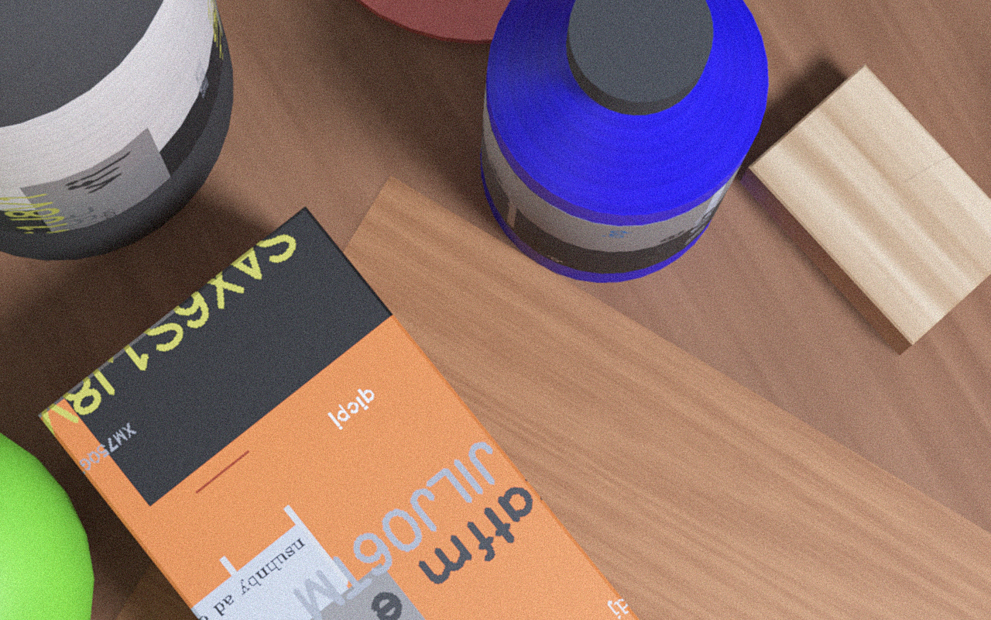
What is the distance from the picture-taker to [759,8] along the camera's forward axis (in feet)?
2.455

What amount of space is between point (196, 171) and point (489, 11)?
8.6 cm

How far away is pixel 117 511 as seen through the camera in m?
0.662

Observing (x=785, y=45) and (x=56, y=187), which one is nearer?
(x=56, y=187)

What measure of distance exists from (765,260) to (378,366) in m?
0.121

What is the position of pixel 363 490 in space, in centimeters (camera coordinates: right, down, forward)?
(-3.0, 4.1, 66.3)

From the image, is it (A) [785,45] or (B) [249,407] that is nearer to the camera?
(B) [249,407]

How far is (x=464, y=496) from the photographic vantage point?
0.664 m

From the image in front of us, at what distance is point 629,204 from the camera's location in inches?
25.21

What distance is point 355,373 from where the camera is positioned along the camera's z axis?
2.189ft

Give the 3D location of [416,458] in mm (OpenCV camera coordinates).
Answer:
(-18, 34, 665)

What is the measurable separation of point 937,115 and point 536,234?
11.6cm

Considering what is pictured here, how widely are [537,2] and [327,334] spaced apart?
0.299ft

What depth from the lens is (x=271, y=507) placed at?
2.173ft

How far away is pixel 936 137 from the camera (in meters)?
0.744

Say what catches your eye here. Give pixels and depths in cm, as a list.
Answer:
- block (878,208): 72.0 cm

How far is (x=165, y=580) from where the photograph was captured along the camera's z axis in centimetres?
72.3

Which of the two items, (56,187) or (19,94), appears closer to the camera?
(19,94)
